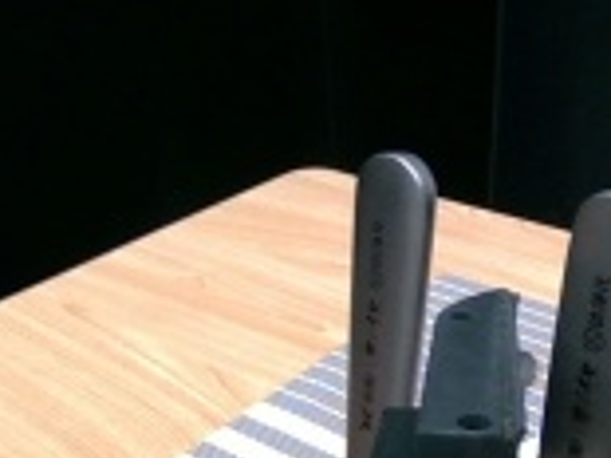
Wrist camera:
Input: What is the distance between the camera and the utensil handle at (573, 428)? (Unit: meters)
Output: 0.093m
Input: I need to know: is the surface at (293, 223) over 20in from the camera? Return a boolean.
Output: true
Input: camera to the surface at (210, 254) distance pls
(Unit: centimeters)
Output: 56.4cm
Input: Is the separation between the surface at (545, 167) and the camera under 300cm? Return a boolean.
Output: true
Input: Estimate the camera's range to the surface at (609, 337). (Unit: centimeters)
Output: 8.9cm
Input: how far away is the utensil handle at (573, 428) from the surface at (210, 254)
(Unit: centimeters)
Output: 47.9cm
